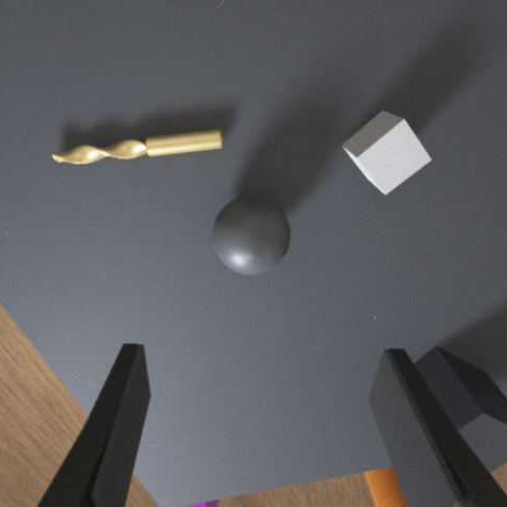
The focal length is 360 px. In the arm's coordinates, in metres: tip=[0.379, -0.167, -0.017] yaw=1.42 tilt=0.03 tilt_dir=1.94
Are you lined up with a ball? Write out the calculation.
Ball: pixel (251, 235)
Spot straight below the gripper: (246, 242)
Gap right in the picture ≈ 0.003 m
Gap up in the picture ≈ 0.003 m
Picture right, in the arm's axes = (cos(yaw), sin(yaw)) = (cos(1.42), sin(1.42)) = (0.150, 0.989)
Picture up, in the arm's axes = (-sin(yaw), cos(yaw)) = (-0.989, 0.150)
Move = gap right * picture right + gap up * picture up = 0.003 * (0.150, 0.989) + 0.003 * (-0.989, 0.150) = (-0.003, 0.003) m
Goal = tip + move = (0.379, -0.167) + (-0.003, 0.003) = (0.376, -0.164) m
Distance to move = sqrt((-0.003)^2 + 0.003^2) = 0.004 m
Lined up (within 0.02 m)? 0.004 < 0.02, so yes
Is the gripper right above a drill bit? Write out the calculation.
Drill bit: pixel (149, 146)
Spot straight below the gripper: (246, 242)
Gap right in the picture ≈ -0.049 m
Gap up in the picture ≈ 0.038 m
Picture right, in the arm's axes = (cos(yaw), sin(yaw)) = (cos(1.42), sin(1.42)) = (0.150, 0.989)
Picture up, in the arm's axes = (-sin(yaw), cos(yaw)) = (-0.989, 0.150)
Move = gap right * picture right + gap up * picture up = -0.049 * (0.150, 0.989) + 0.038 * (-0.989, 0.150) = (-0.045, -0.043) m
Goal = tip + move = (0.379, -0.167) + (-0.045, -0.043) = (0.334, -0.210) m
Distance to move = sqrt((-0.045)^2 + (-0.043)^2) = 0.062 m
Lined up (within 0.02 m)? 0.062 >= 0.02, so no
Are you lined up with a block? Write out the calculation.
Block: pixel (387, 151)
Spot straight below the gripper: (246, 242)
Gap right in the picture ≈ 0.067 m
Gap up in the picture ≈ 0.041 m
Picture right, in the arm's axes = (cos(yaw), sin(yaw)) = (cos(1.42), sin(1.42)) = (0.150, 0.989)
Picture up, in the arm's axes = (-sin(yaw), cos(yaw)) = (-0.989, 0.150)
Move = gap right * picture right + gap up * picture up = 0.067 * (0.150, 0.989) + 0.041 * (-0.989, 0.150) = (-0.030, 0.072) m
Goal = tip + move = (0.379, -0.167) + (-0.030, 0.072) = (0.349, -0.095) m
Distance to move = sqrt((-0.030)^2 + 0.072^2) = 0.078 m
Lined up (within 0.02 m)? 0.078 >= 0.02, so no
